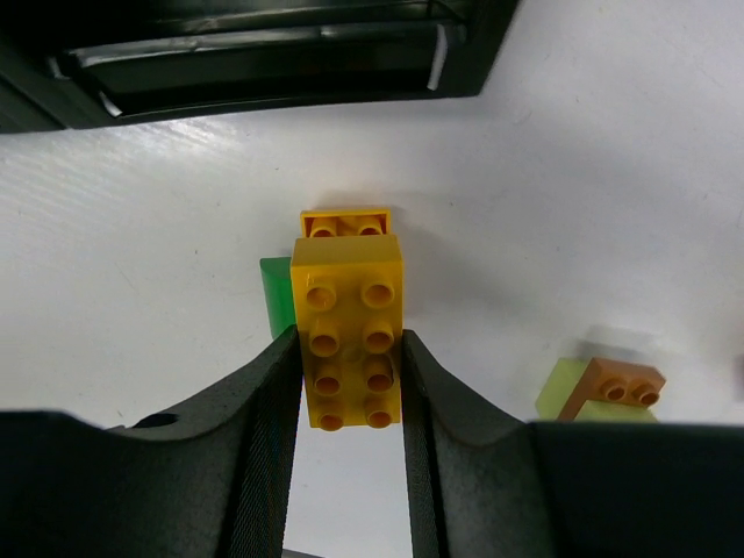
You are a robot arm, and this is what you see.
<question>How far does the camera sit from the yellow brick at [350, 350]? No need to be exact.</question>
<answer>5 inches from the camera.</answer>
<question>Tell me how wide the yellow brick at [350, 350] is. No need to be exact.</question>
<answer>Best guess: 1 inch.</answer>
